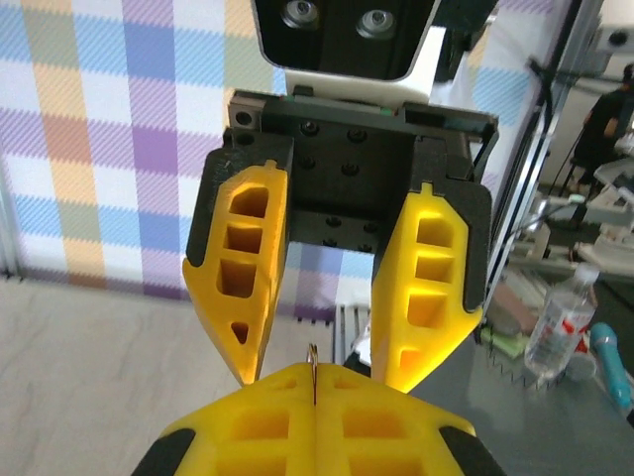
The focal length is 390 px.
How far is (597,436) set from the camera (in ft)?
2.035

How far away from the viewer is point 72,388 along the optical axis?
0.586m

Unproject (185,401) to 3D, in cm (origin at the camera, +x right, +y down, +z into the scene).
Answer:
(-19.2, 24.8, 59.2)

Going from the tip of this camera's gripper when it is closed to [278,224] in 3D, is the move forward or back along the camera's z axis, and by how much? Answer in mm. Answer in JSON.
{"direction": "forward", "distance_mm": 21}

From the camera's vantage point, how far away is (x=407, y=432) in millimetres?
64

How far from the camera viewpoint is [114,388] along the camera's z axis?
1.954 ft

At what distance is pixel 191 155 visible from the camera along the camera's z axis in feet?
2.465

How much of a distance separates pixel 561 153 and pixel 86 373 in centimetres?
395.2

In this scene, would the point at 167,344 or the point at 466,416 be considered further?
the point at 167,344

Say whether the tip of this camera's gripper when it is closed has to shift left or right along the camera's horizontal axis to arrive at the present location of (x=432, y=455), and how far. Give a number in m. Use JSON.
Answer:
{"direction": "right", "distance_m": 0.017}

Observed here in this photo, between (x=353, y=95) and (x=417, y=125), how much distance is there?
0.031 m

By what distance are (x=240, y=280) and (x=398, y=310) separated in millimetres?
46

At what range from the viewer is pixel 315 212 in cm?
16.0

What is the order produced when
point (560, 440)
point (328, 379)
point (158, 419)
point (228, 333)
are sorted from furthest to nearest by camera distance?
point (560, 440) → point (158, 419) → point (228, 333) → point (328, 379)

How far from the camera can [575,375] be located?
72.7 cm

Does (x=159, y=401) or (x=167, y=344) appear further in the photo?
(x=167, y=344)

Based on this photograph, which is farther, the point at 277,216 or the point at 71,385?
the point at 71,385

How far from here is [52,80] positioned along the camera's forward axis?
0.707 metres

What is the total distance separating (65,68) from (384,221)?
77.7 cm

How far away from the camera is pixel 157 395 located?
595 millimetres

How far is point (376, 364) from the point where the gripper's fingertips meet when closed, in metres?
0.032

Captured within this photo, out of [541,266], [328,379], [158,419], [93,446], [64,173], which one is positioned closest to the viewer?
[328,379]

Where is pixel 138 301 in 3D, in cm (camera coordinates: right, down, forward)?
(-35.5, 12.8, 79.3)

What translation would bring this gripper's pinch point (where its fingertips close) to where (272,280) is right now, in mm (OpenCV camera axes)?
(-12, -24, 18)

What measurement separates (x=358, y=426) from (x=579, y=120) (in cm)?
409.0

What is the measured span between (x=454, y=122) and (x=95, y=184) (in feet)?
2.693

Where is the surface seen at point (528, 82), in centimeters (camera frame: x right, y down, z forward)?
(37.0, -26.6, 65.6)
